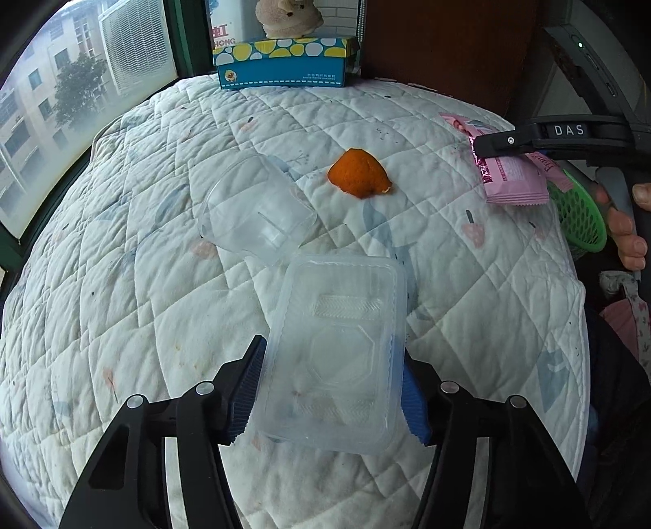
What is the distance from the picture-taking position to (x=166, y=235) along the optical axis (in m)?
0.17

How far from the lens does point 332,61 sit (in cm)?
26.8

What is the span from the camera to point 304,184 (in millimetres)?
197

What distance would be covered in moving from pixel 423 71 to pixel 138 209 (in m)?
0.49

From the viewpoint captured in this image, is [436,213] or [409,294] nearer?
[409,294]

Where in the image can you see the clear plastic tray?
(337, 350)

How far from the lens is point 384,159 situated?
216 millimetres

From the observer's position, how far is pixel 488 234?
0.571ft

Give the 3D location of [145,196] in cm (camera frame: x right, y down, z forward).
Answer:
(-18.6, -8.3, 20.0)

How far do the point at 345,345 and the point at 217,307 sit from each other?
3.29 inches

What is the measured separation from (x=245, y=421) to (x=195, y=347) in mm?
74

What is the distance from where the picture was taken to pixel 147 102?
0.33m

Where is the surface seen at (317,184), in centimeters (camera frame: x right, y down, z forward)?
(-0.6, -7.6, 19.7)

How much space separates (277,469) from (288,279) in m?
0.11

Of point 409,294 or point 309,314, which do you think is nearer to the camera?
point 309,314

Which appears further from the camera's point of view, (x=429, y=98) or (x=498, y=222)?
(x=429, y=98)

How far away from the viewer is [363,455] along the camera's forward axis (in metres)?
0.11

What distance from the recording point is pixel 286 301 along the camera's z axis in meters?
0.13
